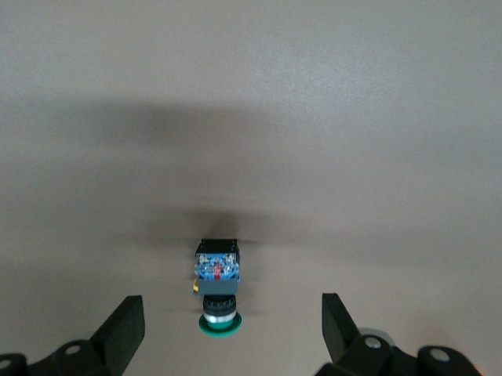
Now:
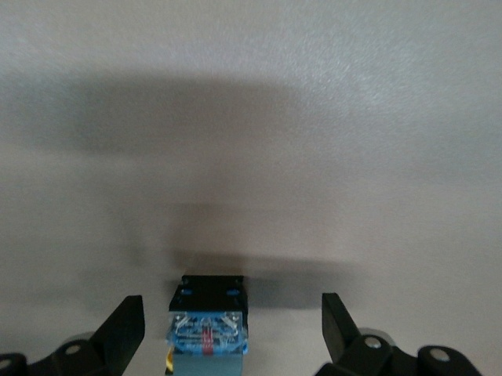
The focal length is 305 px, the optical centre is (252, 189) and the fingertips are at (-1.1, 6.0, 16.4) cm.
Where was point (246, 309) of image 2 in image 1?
[238, 254]
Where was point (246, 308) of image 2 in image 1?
[238, 253]
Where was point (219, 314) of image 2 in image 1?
[223, 255]
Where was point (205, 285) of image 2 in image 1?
[215, 243]
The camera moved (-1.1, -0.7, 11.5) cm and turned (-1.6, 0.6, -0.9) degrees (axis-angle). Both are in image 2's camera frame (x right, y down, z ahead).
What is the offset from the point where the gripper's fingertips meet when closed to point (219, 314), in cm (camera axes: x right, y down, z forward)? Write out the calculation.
Same point in image 1: (223, 255)
Lens distortion: small
With the camera's turn undone = (223, 255) rotated by (1.6, -0.6, 0.9) degrees = (219, 246)
Shift in y = 246 - 314 = -68 px
Pixels from centre = 246 - 189 = 57 px
Depth = (focal length × move down - pixels from centre × move ahead) / shift = (305 × (-0.7) - 57 × 11.5) / (-68) = (-213.5 - 655.5) / (-68) = -869 / (-68) = 12.8 cm
Right of the camera = (x - centre x) × depth / focal length = (219 - 252) × 12.8 / 305 = -1.4 cm
Down from the camera = (y - centre y) × depth / focal length = (314 - 189) × 12.8 / 305 = 5.2 cm
From the fingertips = (right, down, depth) - fingertips = (-1.4, 5.2, 12.8) - (-1.1, 6.0, 16.4) = (-0.3, -0.8, -3.6) cm
Between the fingers? maybe
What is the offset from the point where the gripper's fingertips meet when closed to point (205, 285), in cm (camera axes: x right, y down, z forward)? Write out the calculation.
Same point in image 1: (215, 243)
Lens distortion: small
With the camera's turn undone = (215, 243) rotated by (1.6, -0.6, 0.9) degrees = (211, 234)
Shift in y = 234 - 285 = -51 px
Pixels from centre = 234 - 189 = 45 px
Depth = (focal length × move down - pixels from centre × move ahead) / shift = (305 × (-0.7) - 45 × 11.5) / (-51) = (-213.5 - 517.5) / (-51) = -731 / (-51) = 14.3 cm
Right of the camera = (x - centre x) × depth / focal length = (205 - 252) × 14.3 / 305 = -2.2 cm
Down from the camera = (y - centre y) × depth / focal length = (285 - 189) × 14.3 / 305 = 4.5 cm
From the fingertips = (right, down, depth) - fingertips = (-2.2, 4.5, 14.3) - (-1.1, 6.0, 16.4) = (-1.1, -1.5, -2.1) cm
Between the fingers? maybe
